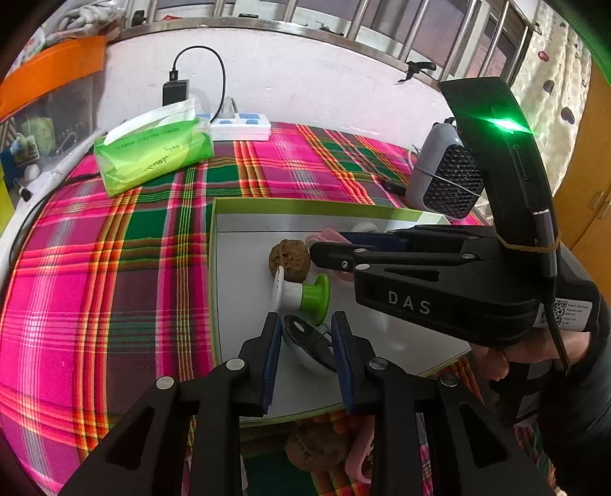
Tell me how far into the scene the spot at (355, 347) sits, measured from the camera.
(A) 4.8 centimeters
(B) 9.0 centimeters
(B)
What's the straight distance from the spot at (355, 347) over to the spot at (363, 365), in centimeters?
1.1 centimeters
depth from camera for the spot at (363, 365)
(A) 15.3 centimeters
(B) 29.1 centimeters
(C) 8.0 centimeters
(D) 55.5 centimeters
(C)
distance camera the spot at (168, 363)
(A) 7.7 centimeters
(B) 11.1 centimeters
(B)
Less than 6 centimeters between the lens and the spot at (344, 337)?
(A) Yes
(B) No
(B)
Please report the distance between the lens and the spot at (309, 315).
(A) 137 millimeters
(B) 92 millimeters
(A)
